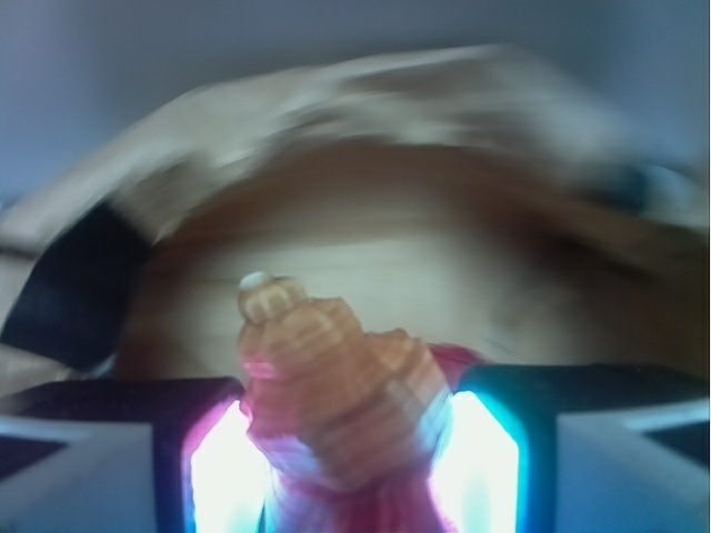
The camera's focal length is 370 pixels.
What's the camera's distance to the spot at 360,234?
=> roughly 18.3 cm
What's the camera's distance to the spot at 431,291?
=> roughly 18.3 cm
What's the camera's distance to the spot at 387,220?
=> roughly 18.3 cm
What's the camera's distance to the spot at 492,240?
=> roughly 18.5 cm
